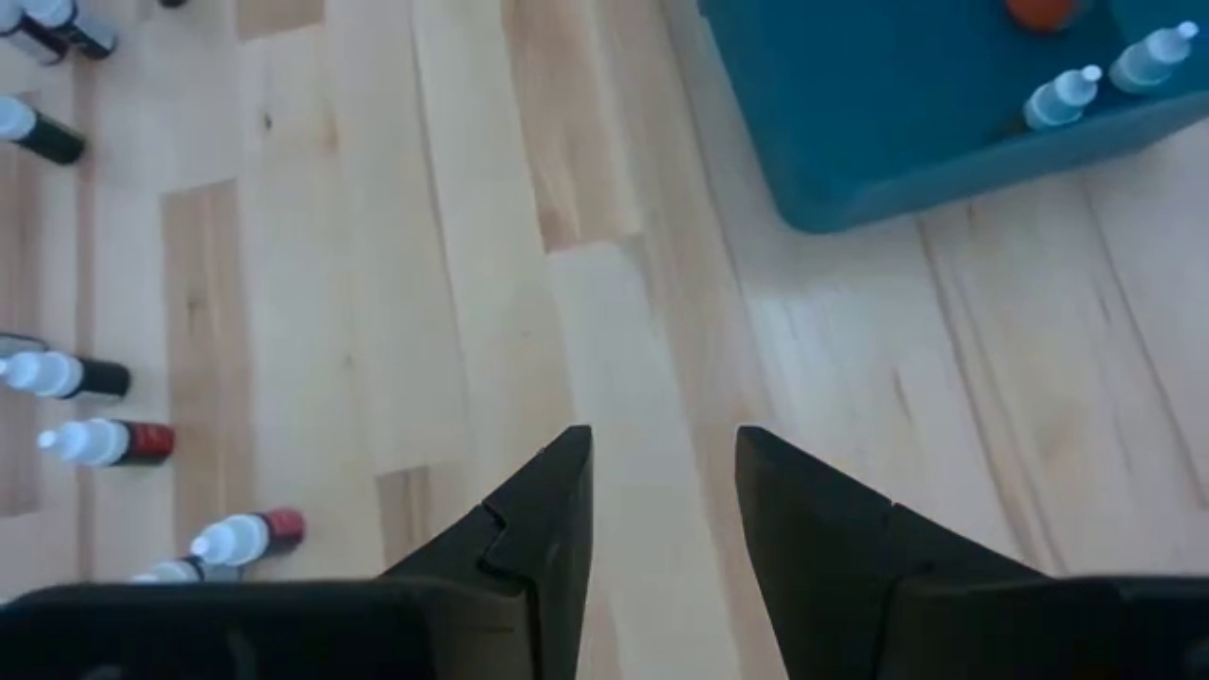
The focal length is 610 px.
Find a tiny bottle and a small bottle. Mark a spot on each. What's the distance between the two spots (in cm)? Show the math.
Tiny bottle: pixel (31, 129), depth ~ 27.7 cm
Small bottle: pixel (240, 539), depth ~ 21.9 cm
Offset in the image plane ~ 21.3 cm
Depth offset = 27.7 - 21.9 = 5.8 cm
Straight-line distance = sqrt(offset in the image plane**2 + depth offset**2) = sqrt(21.3**2 + 5.8**2) = 22.1 cm
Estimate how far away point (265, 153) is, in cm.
29.2
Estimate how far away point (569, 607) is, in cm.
7.9
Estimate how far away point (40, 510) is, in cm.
26.5
